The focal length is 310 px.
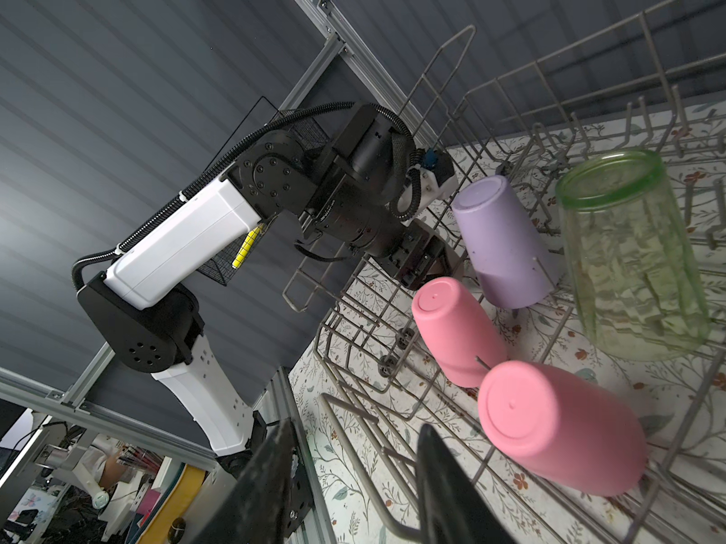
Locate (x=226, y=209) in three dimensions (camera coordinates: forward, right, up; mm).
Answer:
(291, -132, 57)

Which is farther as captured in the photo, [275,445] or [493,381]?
[493,381]

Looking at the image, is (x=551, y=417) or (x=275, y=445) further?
(x=551, y=417)

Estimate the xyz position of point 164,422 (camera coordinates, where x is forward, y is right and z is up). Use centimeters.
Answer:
(76.2, -50.2, -35.3)

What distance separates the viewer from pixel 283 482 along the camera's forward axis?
0.238 feet

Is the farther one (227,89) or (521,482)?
(227,89)

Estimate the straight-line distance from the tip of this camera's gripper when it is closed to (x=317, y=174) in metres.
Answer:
0.238

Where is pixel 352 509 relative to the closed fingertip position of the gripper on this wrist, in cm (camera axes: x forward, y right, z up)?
(33.9, -1.3, -26.3)

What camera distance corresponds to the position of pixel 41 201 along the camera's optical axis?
0.589m

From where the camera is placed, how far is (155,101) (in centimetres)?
62.5

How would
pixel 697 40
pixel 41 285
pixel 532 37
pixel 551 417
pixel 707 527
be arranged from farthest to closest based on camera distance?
pixel 41 285
pixel 532 37
pixel 697 40
pixel 707 527
pixel 551 417

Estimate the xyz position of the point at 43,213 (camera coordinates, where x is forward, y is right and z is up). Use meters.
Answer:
(0.594, -0.643, 0.110)

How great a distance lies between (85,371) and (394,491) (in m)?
0.706

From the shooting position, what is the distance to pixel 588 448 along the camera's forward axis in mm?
196

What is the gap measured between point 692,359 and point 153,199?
870mm

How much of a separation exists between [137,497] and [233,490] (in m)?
1.357

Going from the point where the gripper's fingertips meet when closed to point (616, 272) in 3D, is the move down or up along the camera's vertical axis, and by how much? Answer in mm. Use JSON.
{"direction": "up", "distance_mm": 49}

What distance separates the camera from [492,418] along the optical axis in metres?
0.217

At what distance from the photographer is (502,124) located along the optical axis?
0.669 metres

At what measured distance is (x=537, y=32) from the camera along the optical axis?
46.7 cm

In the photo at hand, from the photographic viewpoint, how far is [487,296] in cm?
37.6

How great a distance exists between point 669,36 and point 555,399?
0.463 m

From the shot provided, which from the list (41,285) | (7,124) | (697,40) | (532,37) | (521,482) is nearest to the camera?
(521,482)

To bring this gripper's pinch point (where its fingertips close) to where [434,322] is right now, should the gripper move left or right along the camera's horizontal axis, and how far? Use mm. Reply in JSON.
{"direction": "right", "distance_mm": 72}

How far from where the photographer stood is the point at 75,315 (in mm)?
651

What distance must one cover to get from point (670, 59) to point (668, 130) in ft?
0.308

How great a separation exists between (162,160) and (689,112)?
0.882 m
